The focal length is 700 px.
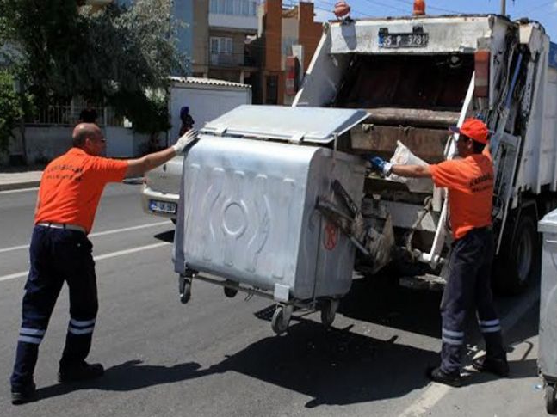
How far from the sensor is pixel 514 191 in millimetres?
6429

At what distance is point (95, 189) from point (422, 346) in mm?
2826

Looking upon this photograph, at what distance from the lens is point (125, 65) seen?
2099 centimetres

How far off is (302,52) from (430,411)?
440 centimetres

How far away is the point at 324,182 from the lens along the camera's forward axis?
15.3ft

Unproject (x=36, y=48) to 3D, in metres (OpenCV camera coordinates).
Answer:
(-6.86, -4.54, 20.06)

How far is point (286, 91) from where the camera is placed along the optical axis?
7.66 m

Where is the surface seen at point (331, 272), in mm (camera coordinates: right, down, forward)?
(361, 444, 4831)

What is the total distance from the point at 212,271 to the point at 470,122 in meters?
2.08

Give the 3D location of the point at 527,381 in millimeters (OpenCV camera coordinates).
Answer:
(1733, 1205, 4876)

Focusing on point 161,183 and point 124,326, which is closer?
point 124,326

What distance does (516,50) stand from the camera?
20.9ft

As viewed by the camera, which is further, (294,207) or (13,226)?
(13,226)

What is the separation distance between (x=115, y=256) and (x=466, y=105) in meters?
4.73

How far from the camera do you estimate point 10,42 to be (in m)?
20.0

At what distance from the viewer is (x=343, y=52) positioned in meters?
7.22

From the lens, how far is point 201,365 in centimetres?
508

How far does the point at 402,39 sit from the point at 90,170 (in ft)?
11.8

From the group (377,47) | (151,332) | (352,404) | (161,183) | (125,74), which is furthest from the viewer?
(125,74)

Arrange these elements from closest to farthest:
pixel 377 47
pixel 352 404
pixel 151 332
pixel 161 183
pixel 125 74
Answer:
pixel 352 404, pixel 151 332, pixel 377 47, pixel 161 183, pixel 125 74

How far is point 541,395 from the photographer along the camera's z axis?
461 cm

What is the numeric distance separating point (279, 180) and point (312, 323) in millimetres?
1940

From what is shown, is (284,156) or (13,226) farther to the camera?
(13,226)
